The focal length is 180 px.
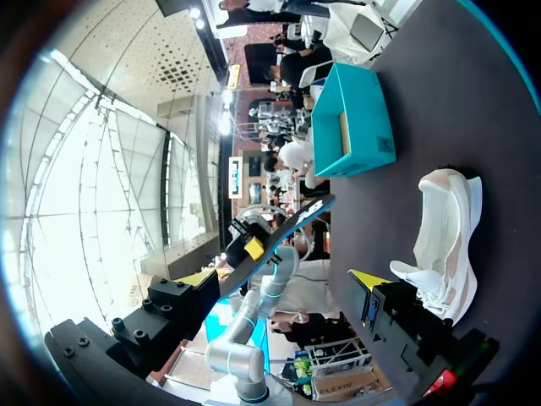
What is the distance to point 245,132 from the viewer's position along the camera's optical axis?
6.717m

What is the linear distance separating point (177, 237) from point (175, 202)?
1254 mm

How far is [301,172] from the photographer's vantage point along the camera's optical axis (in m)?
2.458

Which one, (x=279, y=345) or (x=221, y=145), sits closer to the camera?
(x=279, y=345)

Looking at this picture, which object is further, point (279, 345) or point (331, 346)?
point (279, 345)

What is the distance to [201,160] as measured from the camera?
6.063 meters

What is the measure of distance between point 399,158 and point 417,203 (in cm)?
12.8

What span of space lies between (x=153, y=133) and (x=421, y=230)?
265.15 inches

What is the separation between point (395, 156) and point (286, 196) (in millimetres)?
2727

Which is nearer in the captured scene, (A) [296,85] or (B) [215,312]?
(B) [215,312]

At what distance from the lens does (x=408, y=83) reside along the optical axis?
26.2 cm

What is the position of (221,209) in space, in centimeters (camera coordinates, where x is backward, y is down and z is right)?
(-755.1, 5.2, -273.5)

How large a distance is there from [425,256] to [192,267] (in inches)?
270.97

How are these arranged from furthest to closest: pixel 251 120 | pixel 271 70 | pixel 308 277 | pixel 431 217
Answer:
pixel 251 120, pixel 271 70, pixel 308 277, pixel 431 217

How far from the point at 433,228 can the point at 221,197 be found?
7.837 metres

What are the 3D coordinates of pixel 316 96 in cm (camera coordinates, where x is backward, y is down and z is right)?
(-356.2, -262.5, 79.2)

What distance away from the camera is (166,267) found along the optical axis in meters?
4.511

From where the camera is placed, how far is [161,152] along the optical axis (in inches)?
193.11

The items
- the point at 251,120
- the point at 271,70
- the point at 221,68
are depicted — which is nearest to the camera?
the point at 271,70

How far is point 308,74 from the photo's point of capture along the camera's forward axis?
4.896 ft

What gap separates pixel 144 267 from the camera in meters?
3.784

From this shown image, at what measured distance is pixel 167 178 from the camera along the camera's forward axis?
5.212 m

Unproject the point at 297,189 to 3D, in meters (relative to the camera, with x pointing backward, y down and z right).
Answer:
(-2.694, -0.278, 0.228)
